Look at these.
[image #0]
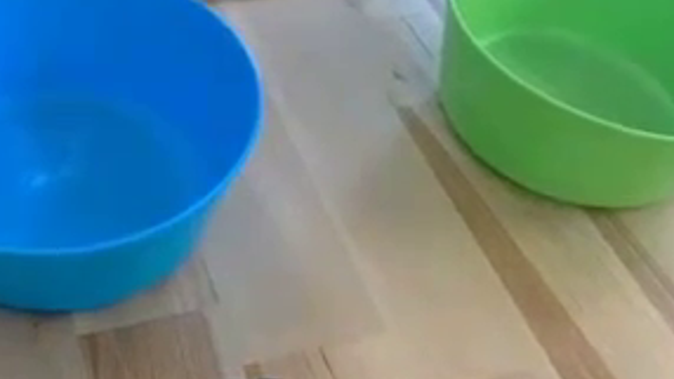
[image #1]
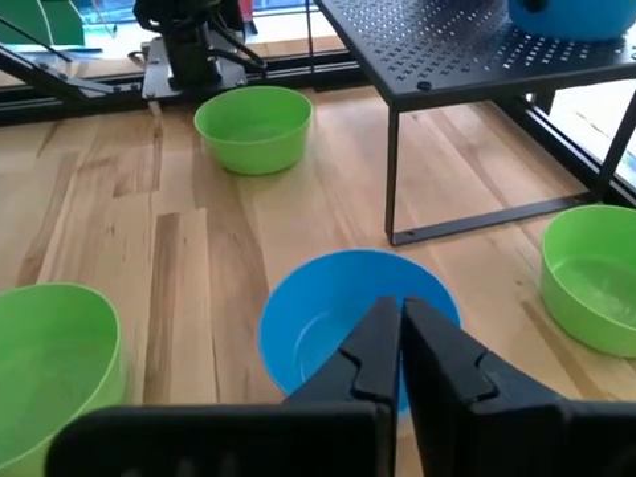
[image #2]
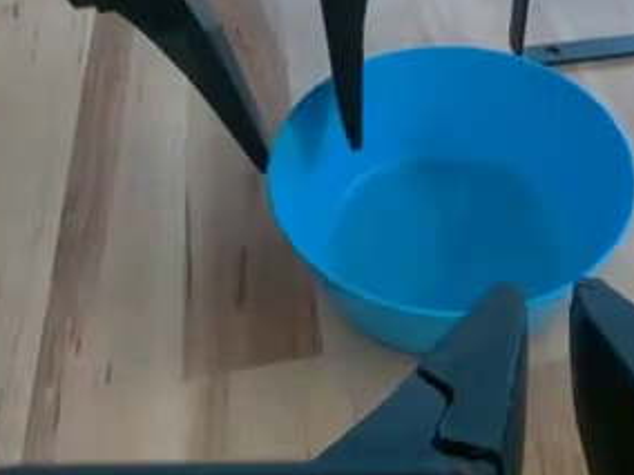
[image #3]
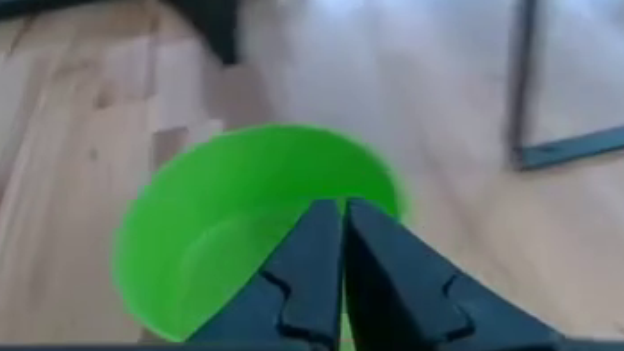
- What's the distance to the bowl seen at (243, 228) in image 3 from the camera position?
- ~32.8 centimeters
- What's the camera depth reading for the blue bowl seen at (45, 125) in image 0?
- ~25.8 centimeters
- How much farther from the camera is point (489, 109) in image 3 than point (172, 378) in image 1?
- 5.3 centimeters
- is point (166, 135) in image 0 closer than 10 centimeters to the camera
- nope
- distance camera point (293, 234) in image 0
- ~25.5 centimeters
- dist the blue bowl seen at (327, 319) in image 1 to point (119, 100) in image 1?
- ~42.6 centimeters
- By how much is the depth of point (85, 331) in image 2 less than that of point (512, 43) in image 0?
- 7.5 centimeters
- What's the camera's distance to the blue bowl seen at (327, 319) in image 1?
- ~30.9 centimeters
